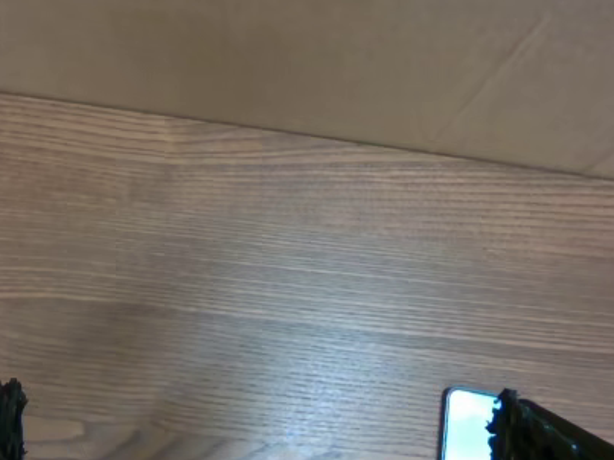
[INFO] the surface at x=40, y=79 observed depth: 39.1 centimetres.
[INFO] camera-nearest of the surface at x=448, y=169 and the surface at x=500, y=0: The surface at x=500, y=0.
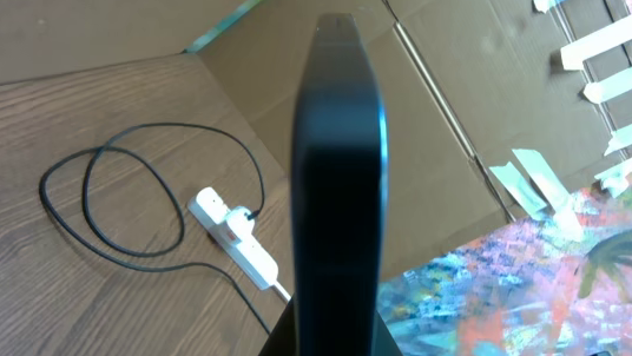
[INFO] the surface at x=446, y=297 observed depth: 113.3 centimetres.
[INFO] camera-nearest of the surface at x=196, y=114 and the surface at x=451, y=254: The surface at x=196, y=114.
